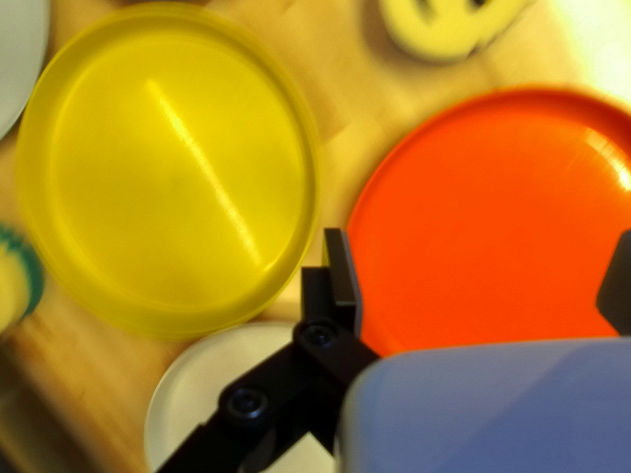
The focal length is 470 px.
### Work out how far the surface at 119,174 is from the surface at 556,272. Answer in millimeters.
365 mm

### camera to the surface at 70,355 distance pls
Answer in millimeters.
441 mm

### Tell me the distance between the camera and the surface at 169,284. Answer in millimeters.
409 mm

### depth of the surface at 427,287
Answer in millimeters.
391 mm

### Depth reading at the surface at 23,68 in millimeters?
372 mm

